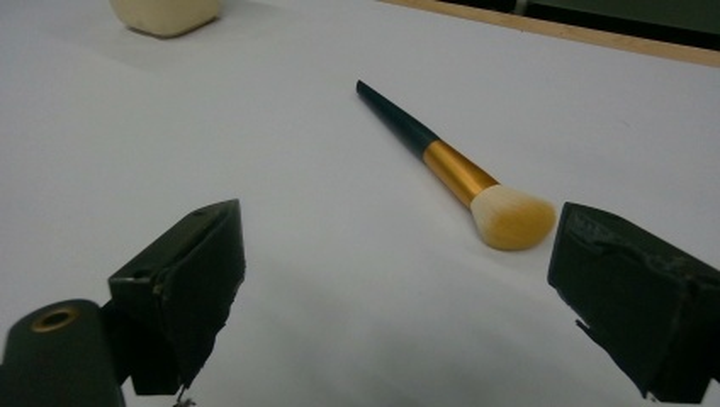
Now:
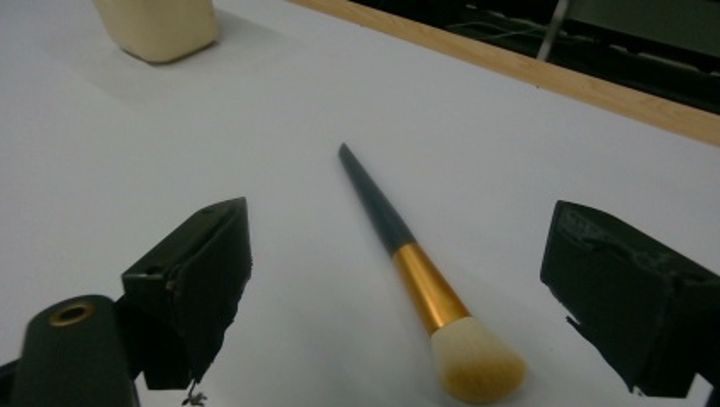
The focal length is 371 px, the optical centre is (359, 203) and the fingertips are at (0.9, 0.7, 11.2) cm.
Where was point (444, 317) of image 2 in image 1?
[476, 187]
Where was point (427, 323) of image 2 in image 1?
[462, 196]
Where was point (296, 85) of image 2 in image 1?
[303, 45]
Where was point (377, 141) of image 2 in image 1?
[389, 79]
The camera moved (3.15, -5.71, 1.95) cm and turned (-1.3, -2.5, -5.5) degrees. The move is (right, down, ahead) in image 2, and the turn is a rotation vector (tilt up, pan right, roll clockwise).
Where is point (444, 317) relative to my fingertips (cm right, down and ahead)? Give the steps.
Match in image 1: (476, 187)
Lens distortion: small
Corrected for the turn = (476, 187) rotated by (1.3, 2.5, 5.5) degrees = (496, 191)
Parallax in y = 191 − 317 = -126 px
Pixels from centre = 191 − 203 = -12 px
Depth = (focal length × move down − pixels from centre × move ahead) ÷ parallax = (371 × (-5.71) − (-12) × 1.95) ÷ (-126) = (-2118.41 − (-23.4)) ÷ (-126) = -2095.01 ÷ (-126) = 16.6 cm
Right of the camera = (x − centre x) × depth ÷ focal length = (444 − 359) × 16.6 ÷ 371 = 3.8 cm
Down from the camera = (y − centre y) × depth ÷ focal length = (317 − 203) × 16.6 ÷ 371 = 5.1 cm
Offset = (right, down, depth) − fingertips = (3.8, 5.1, 16.6) − (0.9, 0.7, 11.2) = (2.9, 4.4, 5.4) cm
Is that point where the fingertips would close? no
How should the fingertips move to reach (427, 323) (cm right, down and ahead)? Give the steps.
Match in image 1: (462, 196)
Lens distortion: small
Corrected for the turn = (462, 196) rotated by (1.3, 2.5, 5.5) degrees = (480, 198)
Parallax in y = 198 − 323 = -125 px
Pixels from centre = 198 − 203 = -5 px
Depth = (focal length × move down − pixels from centre × move ahead) ÷ parallax = (371 × (-5.71) − (-5) × 1.95) ÷ (-125) = (-2118.41 − (-9.75)) ÷ (-125) = -2108.66 ÷ (-125) = 16.9 cm
Right of the camera = (x − centre x) × depth ÷ focal length = (427 − 359) × 16.9 ÷ 371 = 3.1 cm
Down from the camera = (y − centre y) × depth ÷ focal length = (323 − 203) × 16.9 ÷ 371 = 5.5 cm
Offset = (right, down, depth) − fingertips = (3.1, 5.5, 16.9) − (0.9, 0.7, 11.2) = (2.2, 4.8, 5.7) cm
Is that point where the fingertips would close? no
